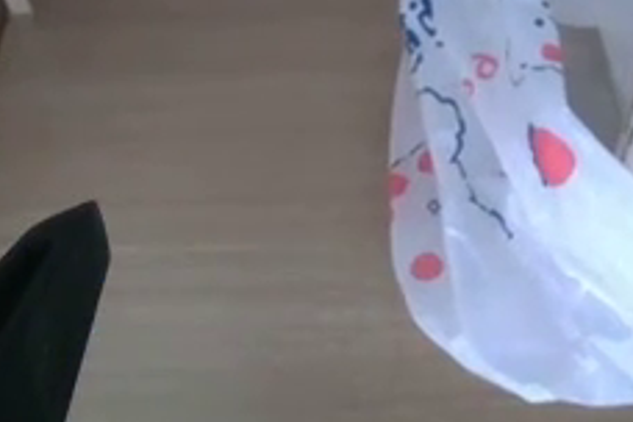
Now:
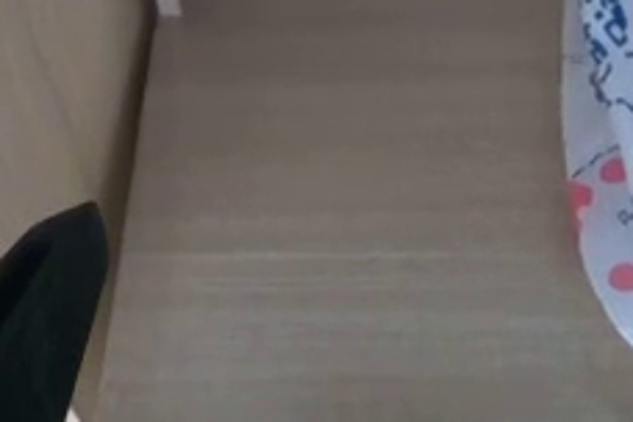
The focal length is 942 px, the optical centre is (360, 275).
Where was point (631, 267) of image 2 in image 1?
[434, 257]
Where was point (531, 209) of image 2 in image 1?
[360, 201]
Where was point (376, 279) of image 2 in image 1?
[195, 272]
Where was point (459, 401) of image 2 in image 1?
[265, 393]
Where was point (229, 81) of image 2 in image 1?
[72, 77]
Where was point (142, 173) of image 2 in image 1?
out of view
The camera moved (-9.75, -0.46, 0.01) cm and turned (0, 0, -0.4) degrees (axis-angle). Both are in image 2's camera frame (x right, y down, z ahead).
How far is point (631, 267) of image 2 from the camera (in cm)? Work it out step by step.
Match in image 1: (434, 257)
Lens distortion: small
Without the rotation = (434, 257) rotated by (0, 0, 0.4) degrees = (434, 258)
Parallax in x = 434 − 631 = -197 px
Pixels from centre = 434 − 360 = 74 px
Depth = (focal length × move right − pixels from centre × move ahead) / parallax = (942 × (-9.75) − 74 × 0.01) / (-197) = (-9184.5 − 0.74) / (-197) = -9185.24 / (-197) = 46.6 cm
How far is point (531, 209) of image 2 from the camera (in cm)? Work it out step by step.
Match in image 1: (360, 201)
Lens distortion: small
Without the rotation = (360, 201) rotated by (0, 0, 0.4) degrees = (361, 201)
Parallax in x = 361 − 531 = -170 px
Pixels from centre = 361 − 360 = 1 px
Depth = (focal length × move right − pixels from centre × move ahead) / parallax = (942 × (-9.75) − 1 × 0.01) / (-170) = (-9184.5 − 0.01) / (-170) = -9184.51 / (-170) = 54.0 cm
